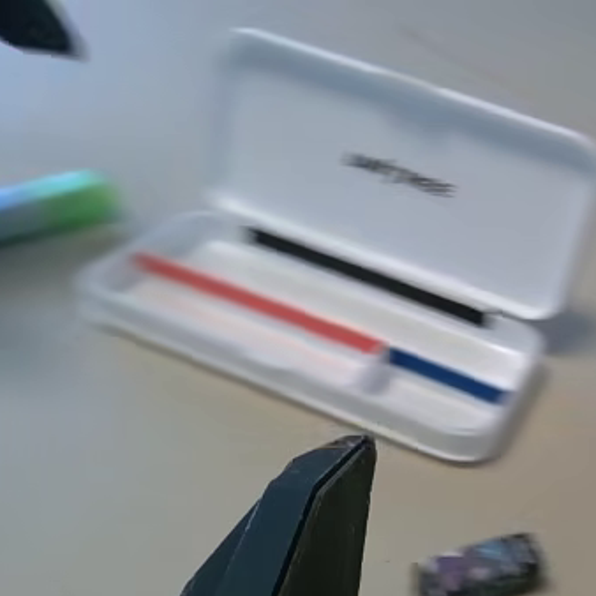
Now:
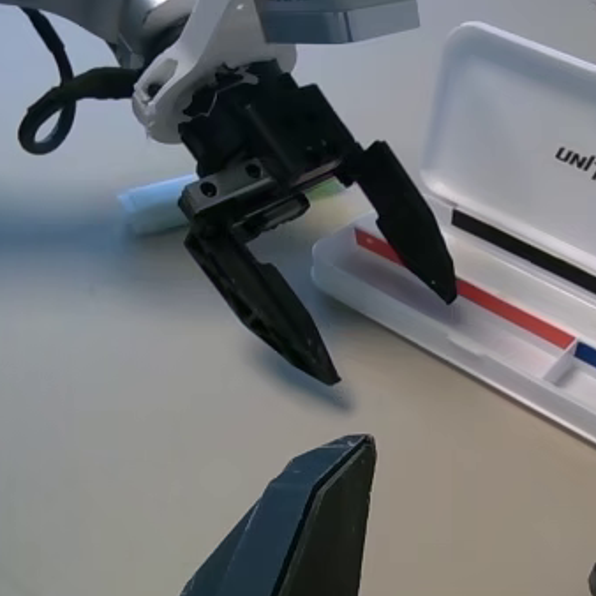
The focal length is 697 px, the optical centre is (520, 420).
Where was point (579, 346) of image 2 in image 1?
[391, 352]
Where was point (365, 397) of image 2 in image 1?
[151, 425]
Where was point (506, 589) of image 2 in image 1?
out of view
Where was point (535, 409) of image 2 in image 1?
[347, 420]
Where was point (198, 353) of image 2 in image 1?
out of view
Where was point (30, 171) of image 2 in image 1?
out of view
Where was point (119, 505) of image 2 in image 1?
out of view
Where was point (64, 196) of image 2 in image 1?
out of view
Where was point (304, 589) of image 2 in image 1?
on the gripper
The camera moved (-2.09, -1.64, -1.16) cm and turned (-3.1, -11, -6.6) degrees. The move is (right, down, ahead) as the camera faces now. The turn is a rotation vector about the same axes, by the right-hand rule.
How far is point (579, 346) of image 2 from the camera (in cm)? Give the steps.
In image 1: (391, 352)
Lens distortion: small
With the camera's turn undone = (391, 352) rotated by (3.1, 11, 6.6) degrees = (536, 308)
Parallax in x = 536 − 579 = -43 px
Pixels from centre = 536 − 520 = 16 px
Depth = (focal length × move right − pixels from centre × move ahead) ÷ parallax = (697 × (-2.09) − 16 × (-1.16)) ÷ (-43) = (-1456.73 − (-18.56)) ÷ (-43) = -1438.17 ÷ (-43) = 33.4 cm
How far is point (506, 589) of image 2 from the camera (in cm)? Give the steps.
In image 1: out of view, so can't triangulate
Depth ≈ 24.6 cm
